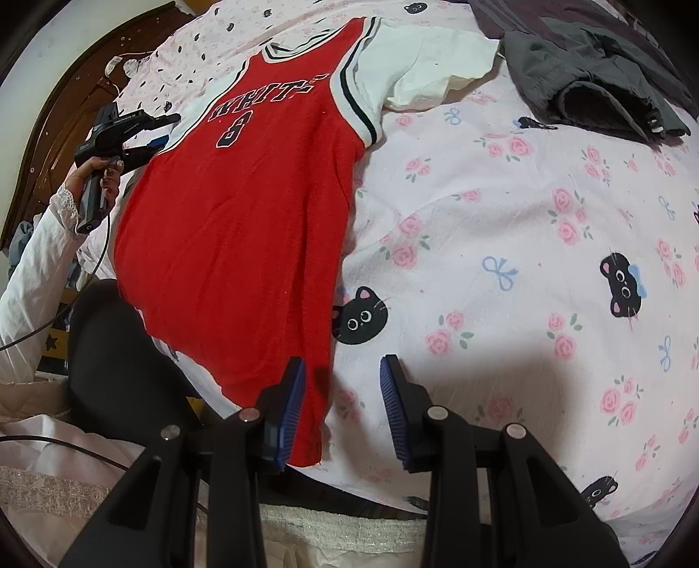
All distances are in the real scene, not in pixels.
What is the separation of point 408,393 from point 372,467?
3.64 inches

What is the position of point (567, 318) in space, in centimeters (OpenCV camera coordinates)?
(10.3, 1.2, 9.0)

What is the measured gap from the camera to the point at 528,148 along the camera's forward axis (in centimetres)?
10.6

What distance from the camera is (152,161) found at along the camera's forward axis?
10.61 inches

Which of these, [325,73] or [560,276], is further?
[325,73]

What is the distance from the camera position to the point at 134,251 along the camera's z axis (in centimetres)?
23.7

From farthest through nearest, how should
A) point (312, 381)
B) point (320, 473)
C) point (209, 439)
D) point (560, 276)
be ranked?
point (320, 473), point (312, 381), point (560, 276), point (209, 439)

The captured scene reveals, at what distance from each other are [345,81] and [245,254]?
164 mm

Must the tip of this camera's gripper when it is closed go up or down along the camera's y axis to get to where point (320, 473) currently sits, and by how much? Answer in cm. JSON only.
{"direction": "down", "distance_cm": 10.8}

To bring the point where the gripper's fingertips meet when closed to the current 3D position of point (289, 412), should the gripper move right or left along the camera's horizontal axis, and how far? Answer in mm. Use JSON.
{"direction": "left", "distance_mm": 18}

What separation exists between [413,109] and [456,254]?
0.388 ft

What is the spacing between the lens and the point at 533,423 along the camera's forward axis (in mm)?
88

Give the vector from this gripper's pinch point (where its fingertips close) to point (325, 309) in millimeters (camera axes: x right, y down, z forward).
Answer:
(-10, -28, 10)

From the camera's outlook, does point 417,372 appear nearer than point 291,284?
Yes

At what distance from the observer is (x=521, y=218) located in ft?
0.345

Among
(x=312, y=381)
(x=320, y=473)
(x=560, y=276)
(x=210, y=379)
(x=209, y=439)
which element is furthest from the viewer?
(x=210, y=379)

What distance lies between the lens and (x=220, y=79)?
1.108ft

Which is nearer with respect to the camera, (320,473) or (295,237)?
(295,237)

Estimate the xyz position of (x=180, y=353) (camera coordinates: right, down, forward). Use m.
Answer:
(-0.180, 0.067, 0.253)

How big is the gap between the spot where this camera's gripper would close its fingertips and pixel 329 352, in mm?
13

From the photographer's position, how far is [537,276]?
0.328 ft

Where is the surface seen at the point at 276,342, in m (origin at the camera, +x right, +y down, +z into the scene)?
(-0.037, 0.028, 0.146)

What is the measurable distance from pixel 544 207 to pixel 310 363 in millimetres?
146

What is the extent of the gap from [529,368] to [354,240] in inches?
4.34

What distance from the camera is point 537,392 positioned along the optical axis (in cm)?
9.0

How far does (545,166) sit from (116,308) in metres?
0.494

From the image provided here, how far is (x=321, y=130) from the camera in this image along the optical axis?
164 mm
